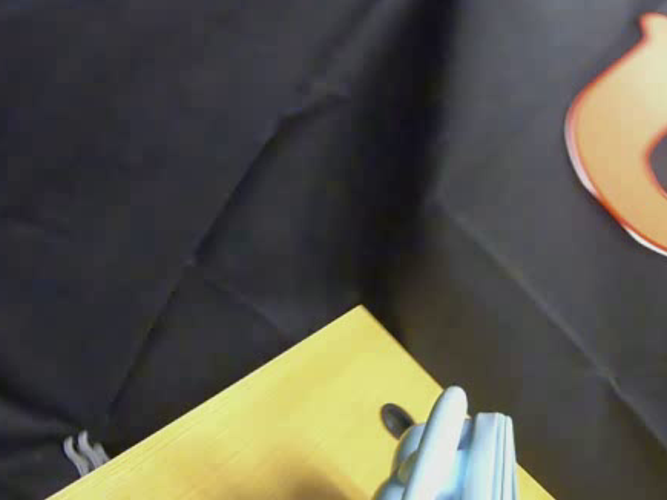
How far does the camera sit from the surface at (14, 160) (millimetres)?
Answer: It's about 400 millimetres away.
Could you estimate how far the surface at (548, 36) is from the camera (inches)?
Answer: 18 inches or so.
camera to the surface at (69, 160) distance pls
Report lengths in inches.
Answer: Looks like 17 inches.
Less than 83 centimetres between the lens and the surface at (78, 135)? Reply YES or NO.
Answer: YES.
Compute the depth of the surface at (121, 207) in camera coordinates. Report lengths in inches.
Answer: Approximately 20 inches.
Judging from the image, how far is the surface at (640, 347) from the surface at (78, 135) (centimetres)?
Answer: Best guess: 66 centimetres.
